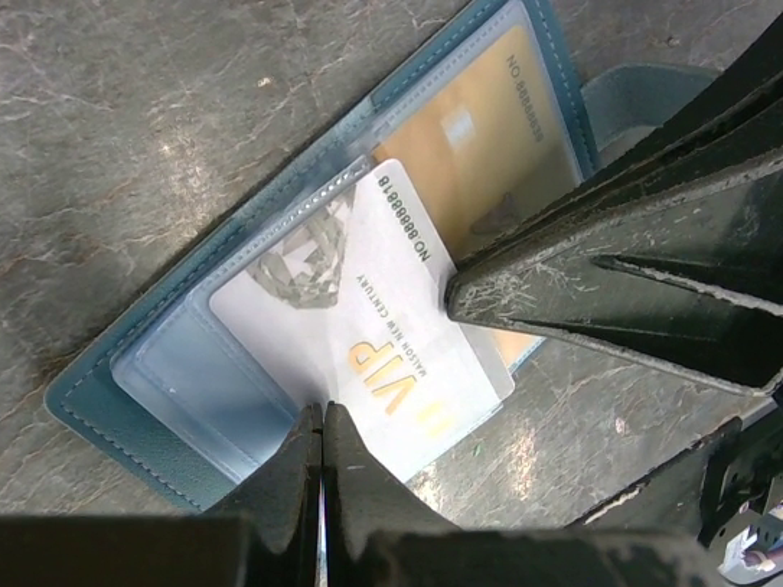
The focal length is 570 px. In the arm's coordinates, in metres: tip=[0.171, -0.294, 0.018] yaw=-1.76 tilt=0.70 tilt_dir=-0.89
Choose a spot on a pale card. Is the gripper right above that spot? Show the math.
Pale card: pixel (358, 333)
Where the gripper would land: (303, 406)
Gap right in the picture ≈ 0.010 m
Gap up in the picture ≈ 0.023 m
Picture right, in the arm's axes = (cos(yaw), sin(yaw)) = (cos(-1.76), sin(-1.76)) = (-0.188, -0.982)
Picture up, in the arm's axes = (-sin(yaw), cos(yaw)) = (0.982, -0.188)
Move = gap right × picture right + gap up × picture up = 0.010 × (-0.188, -0.982) + 0.023 × (0.982, -0.188) = (0.021, -0.014) m
Target = tip + move = (0.171, -0.294) + (0.021, -0.014) = (0.192, -0.308) m
Length of the move = √(0.021² + (-0.014)²) = 0.025 m
Lined up (within 0.02 m)? 0.025 ≥ 0.02, so no
